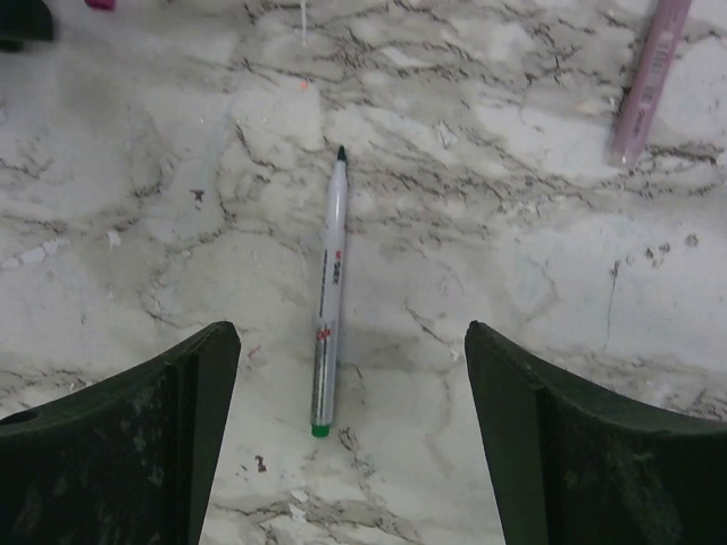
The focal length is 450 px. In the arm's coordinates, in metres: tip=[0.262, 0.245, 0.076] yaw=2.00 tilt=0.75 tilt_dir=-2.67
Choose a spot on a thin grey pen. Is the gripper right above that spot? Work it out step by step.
Thin grey pen: pixel (327, 329)
Where the gripper would land: (360, 301)
Gap right in the image ≈ -0.014 m
Gap up in the image ≈ -0.012 m
Image right, in the arm's axes = (cos(yaw), sin(yaw)) = (cos(2.00), sin(2.00)) = (-0.416, 0.909)
Image up, in the arm's axes = (-sin(yaw), cos(yaw)) = (-0.909, -0.416)
Move = gap right × image right + gap up × image up = -0.014 × (-0.416, 0.909) + (-0.012) × (-0.909, -0.416) = (0.017, -0.008) m
Goal = tip + move = (0.262, 0.245) + (0.017, -0.008) = (0.279, 0.237) m
Distance to move = √(0.017² + (-0.008)²) = 0.019 m
Lined up (within 0.02 m)? 0.019 < 0.02, so yes
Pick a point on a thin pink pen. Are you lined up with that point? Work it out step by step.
Thin pink pen: pixel (648, 80)
Where the gripper would land: (360, 301)
Gap right in the image ≈ 0.119 m
Gap up in the image ≈ 0.093 m
Image right, in the arm's axes = (cos(yaw), sin(yaw)) = (cos(2.00), sin(2.00)) = (-0.416, 0.909)
Image up, in the arm's axes = (-sin(yaw), cos(yaw)) = (-0.909, -0.416)
Move = gap right × image right + gap up × image up = 0.119 × (-0.416, 0.909) + 0.093 × (-0.909, -0.416) = (-0.134, 0.069) m
Goal = tip + move = (0.262, 0.245) + (-0.134, 0.069) = (0.128, 0.314) m
Distance to move = √((-0.134)² + 0.069²) = 0.151 m
Lined up (within 0.02 m)? 0.151 ≥ 0.02, so no
